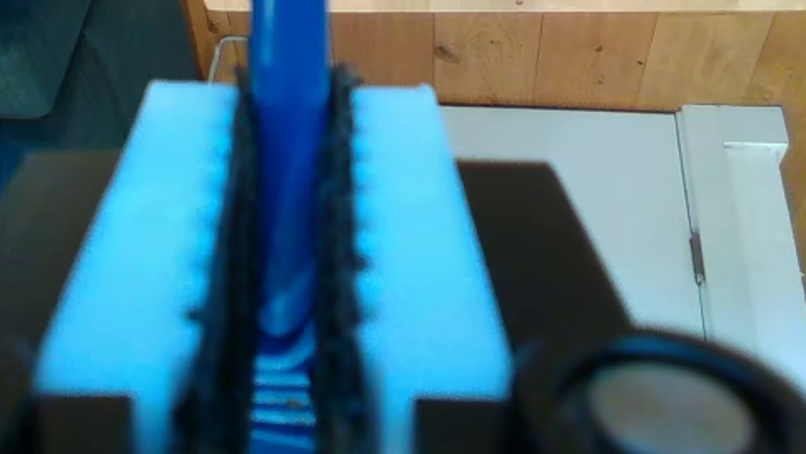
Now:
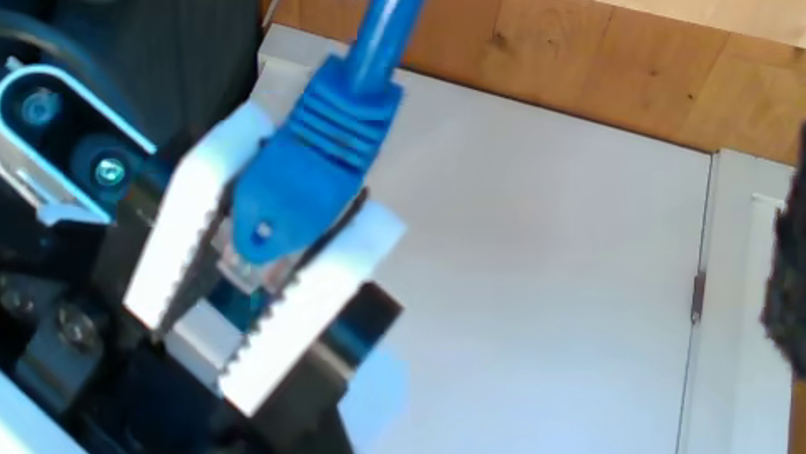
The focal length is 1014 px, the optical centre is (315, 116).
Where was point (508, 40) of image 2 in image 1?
[450, 50]
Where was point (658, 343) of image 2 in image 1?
[670, 312]
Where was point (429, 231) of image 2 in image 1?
hidden
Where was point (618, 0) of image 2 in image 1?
[550, 7]
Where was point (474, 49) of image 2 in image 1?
[420, 66]
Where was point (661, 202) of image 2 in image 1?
[638, 172]
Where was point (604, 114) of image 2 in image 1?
[562, 99]
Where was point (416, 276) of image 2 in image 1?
hidden
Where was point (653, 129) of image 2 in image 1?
[612, 102]
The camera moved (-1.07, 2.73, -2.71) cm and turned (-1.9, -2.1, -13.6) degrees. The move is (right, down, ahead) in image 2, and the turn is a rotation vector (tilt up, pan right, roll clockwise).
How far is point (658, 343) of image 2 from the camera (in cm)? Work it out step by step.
Match in image 1: (670, 312)
Lens distortion: small
With the camera's turn undone = (670, 312) rotated by (1.9, 2.1, 13.6) degrees = (656, 362)
Disparity in y = 362 − 343 = 19 px
Pixels from centre = 362 − 116 = 246 px
Depth = (focal length × move down − pixels from centre × move ahead) / disparity = (1014 × 2.73 − 246 × (-2.71)) / 19 = (2768.22 − (-666.66)) / 19 = 3434.88 / 19 = 180.8 cm
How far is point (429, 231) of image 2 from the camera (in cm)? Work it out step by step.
Match in image 1: hidden, so can't triangulate
Estimated depth ≈ 194.6 cm
